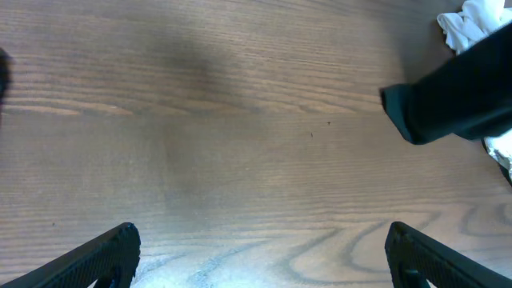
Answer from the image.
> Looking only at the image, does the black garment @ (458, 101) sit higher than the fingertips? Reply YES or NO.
YES.
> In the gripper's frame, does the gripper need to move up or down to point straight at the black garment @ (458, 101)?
Down.
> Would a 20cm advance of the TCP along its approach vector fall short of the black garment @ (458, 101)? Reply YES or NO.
YES.
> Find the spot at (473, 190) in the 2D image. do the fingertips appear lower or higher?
Lower.
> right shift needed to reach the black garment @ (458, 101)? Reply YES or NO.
YES.
